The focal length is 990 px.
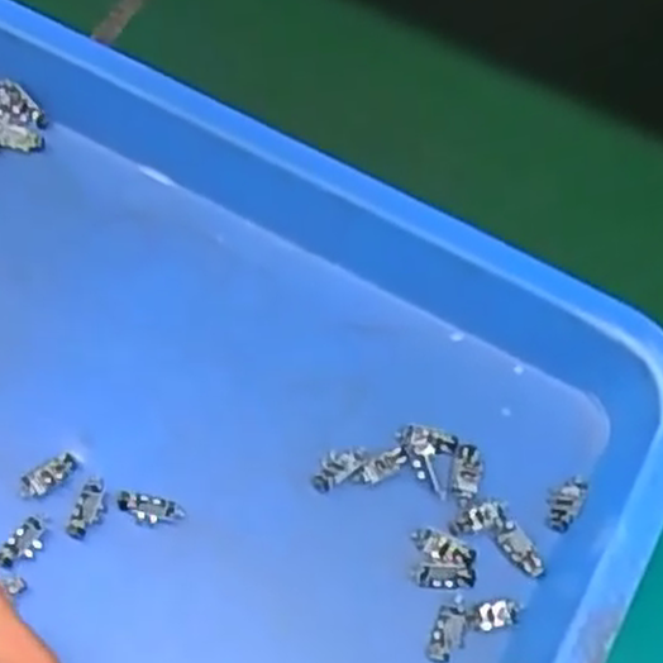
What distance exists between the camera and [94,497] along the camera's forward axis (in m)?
0.395

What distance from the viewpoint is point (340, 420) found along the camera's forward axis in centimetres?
43.8

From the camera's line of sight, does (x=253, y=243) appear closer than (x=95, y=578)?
No

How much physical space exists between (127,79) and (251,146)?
0.067 m

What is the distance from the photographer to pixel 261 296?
463mm

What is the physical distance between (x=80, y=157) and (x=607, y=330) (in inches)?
10.15

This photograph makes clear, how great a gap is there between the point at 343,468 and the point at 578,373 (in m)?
0.115

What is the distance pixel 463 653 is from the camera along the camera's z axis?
39.5 centimetres

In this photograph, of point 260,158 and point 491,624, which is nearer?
point 491,624

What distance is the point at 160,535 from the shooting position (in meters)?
0.394

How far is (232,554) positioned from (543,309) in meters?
0.172

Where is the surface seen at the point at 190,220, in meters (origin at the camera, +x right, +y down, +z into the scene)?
(-0.068, -0.052, 0.478)

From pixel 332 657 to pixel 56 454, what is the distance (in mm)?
141

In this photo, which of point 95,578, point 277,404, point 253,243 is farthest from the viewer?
point 253,243

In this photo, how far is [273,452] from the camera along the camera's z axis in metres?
0.421

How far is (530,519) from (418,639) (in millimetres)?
74

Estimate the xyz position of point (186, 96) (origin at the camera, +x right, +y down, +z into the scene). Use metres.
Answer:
(-0.068, -0.107, 0.471)

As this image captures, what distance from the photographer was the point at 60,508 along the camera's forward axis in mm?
392

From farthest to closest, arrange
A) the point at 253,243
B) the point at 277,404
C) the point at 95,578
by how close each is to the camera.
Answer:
1. the point at 253,243
2. the point at 277,404
3. the point at 95,578

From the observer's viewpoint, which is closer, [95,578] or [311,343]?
[95,578]

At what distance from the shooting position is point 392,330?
46.6cm

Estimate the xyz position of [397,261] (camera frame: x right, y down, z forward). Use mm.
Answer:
(29, -30, 464)

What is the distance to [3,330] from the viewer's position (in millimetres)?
433
